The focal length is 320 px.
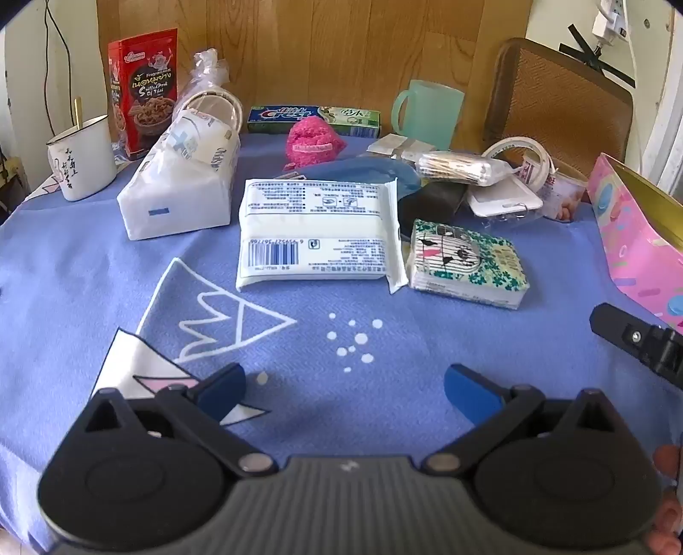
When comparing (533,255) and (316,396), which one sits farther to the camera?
(533,255)

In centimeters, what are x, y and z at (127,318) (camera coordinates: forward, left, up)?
(15.9, 13.5, -1.5)

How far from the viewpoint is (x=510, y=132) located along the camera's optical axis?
446mm

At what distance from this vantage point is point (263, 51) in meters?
0.389

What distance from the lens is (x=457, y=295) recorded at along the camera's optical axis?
18.9cm

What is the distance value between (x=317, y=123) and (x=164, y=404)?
27.1 cm

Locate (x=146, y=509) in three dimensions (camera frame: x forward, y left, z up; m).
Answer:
(0.038, 0.037, -0.039)

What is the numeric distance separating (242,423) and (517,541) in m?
0.122

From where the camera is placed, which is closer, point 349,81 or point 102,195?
point 102,195

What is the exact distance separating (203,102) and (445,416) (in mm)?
399

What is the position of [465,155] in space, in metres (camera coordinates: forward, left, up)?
(0.255, -0.105, 0.125)

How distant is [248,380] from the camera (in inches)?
5.68

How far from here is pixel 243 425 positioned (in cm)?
12.8

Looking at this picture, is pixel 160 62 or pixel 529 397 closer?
pixel 529 397

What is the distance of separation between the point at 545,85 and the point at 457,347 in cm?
51.9

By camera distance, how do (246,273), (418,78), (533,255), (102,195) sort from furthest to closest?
1. (418,78)
2. (102,195)
3. (533,255)
4. (246,273)

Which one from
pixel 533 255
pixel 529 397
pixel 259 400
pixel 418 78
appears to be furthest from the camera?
pixel 418 78

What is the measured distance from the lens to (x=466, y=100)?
44.5 centimetres

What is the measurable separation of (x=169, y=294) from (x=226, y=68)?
339 millimetres

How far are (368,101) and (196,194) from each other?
0.382m

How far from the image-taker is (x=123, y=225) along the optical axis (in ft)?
0.730

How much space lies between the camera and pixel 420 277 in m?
0.187

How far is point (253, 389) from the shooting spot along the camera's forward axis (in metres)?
0.141
